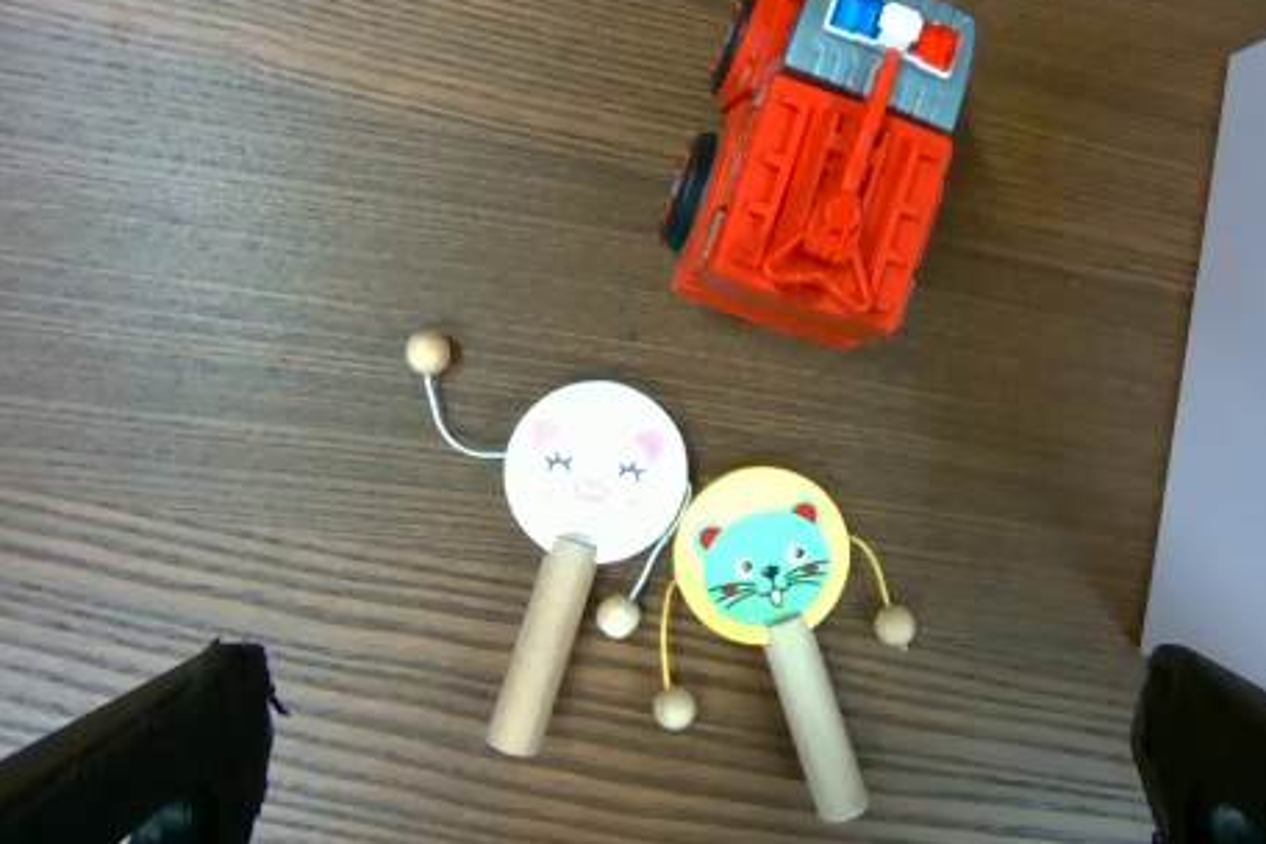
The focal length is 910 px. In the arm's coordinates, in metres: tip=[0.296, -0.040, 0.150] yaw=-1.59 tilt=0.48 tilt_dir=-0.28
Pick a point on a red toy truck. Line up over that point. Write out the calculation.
Red toy truck: at (798, 220)
Going straight down, the gripper lands at: (629, 499)
Offset right in the image ~ 0.033 m
Offset up in the image ~ 0.068 m
Image right, in the arm's axes = (cos(yaw), sin(yaw)) = (cos(-1.59), sin(-1.59)) = (-0.019, -1.000)
Image up, in the arm's axes = (-sin(yaw), cos(yaw)) = (1.000, -0.019)
Move = offset right * image right + offset up * image up = 0.033 * (-0.019, -1.000) + 0.068 * (1.000, -0.019) = (0.067, -0.034) m
New position = tip + move = (0.296, -0.040) + (0.067, -0.034) = (0.363, -0.074) m
Length of the move = sqrt(0.067**2 + (-0.034)**2) = 0.075 m
Lined up before the move (within 0.02 m)? 0.075 >= 0.02, so no
